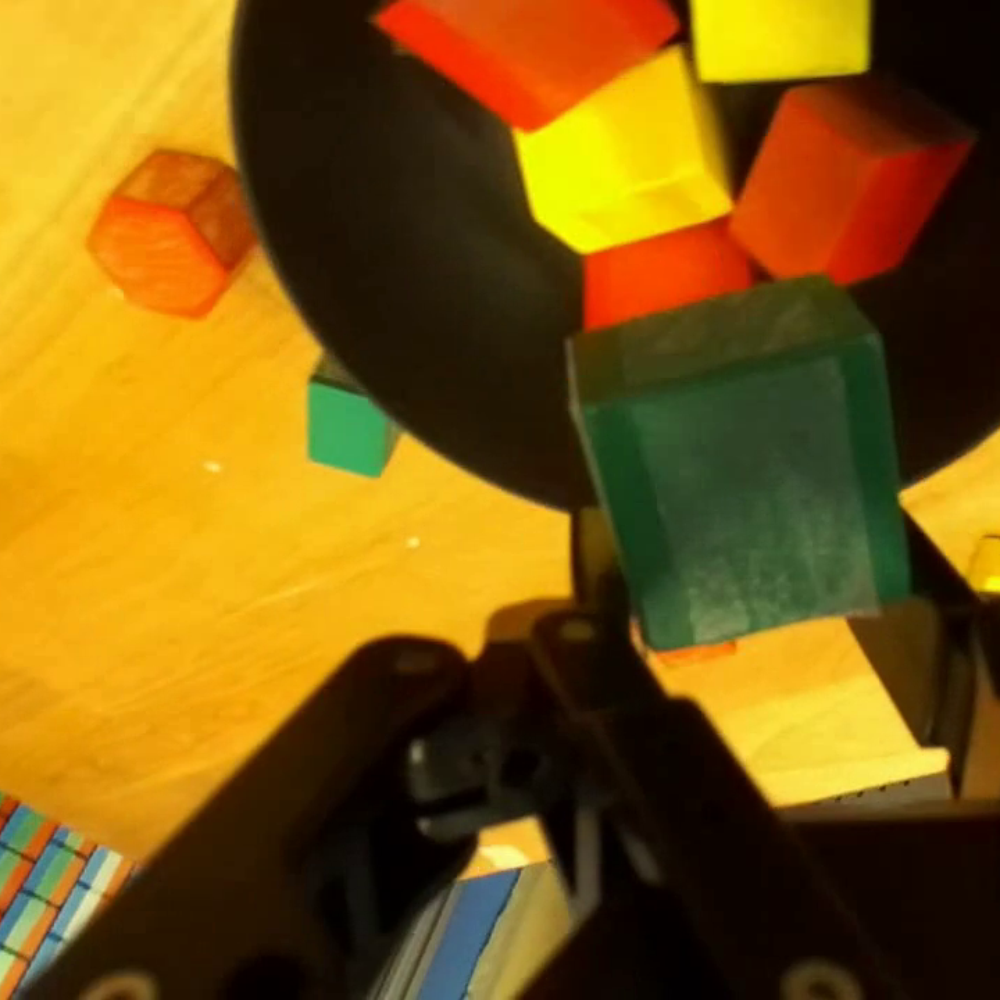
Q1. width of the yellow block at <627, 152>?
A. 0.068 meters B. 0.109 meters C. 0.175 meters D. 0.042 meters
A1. D

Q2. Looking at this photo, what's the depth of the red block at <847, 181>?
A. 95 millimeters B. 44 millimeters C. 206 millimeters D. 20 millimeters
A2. C

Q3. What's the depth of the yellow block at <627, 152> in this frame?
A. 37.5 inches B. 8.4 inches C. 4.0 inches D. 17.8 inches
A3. B

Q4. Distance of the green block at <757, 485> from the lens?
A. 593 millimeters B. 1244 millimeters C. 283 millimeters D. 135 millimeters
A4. D

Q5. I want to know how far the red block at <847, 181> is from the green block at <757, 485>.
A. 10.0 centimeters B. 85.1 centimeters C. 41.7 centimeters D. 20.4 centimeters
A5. A

